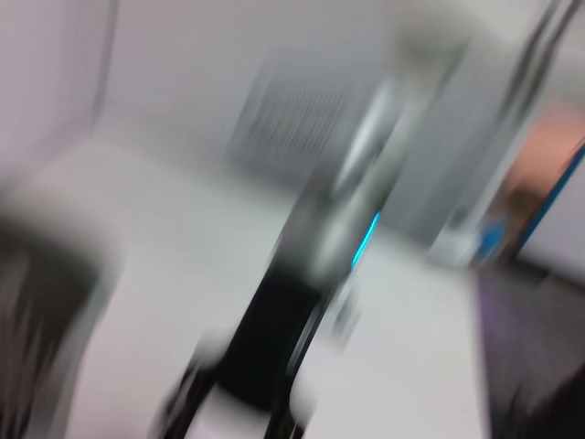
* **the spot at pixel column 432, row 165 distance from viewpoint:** 84 centimetres
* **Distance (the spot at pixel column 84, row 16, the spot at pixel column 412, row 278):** 51 centimetres
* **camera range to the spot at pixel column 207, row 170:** 71 centimetres
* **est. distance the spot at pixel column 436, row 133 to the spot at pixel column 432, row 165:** 5 centimetres
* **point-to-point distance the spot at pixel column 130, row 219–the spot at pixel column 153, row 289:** 10 centimetres
